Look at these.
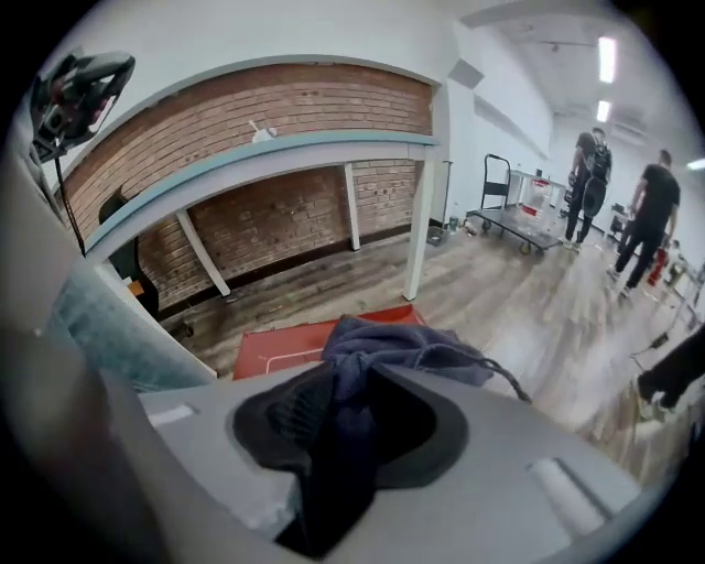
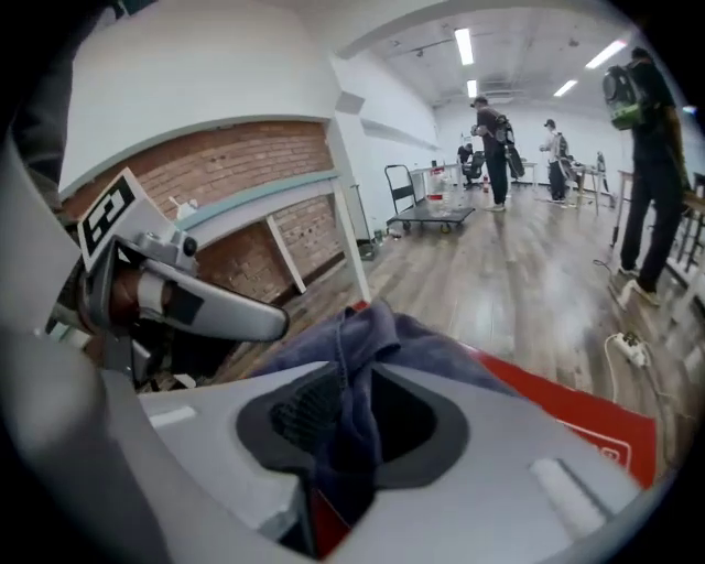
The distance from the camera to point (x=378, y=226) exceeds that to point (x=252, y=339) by 1744 mm.
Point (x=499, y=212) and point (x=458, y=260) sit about 1742 mm from each other.
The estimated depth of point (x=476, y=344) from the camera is 609 mm.
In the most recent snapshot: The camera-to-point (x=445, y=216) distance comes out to 1653 mm.
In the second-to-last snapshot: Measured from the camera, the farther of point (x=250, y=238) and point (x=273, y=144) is point (x=250, y=238).
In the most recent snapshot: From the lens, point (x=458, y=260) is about 1185 mm away.
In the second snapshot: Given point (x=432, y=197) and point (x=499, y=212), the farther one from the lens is point (x=499, y=212).
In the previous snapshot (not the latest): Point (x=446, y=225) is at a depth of 1520 mm.
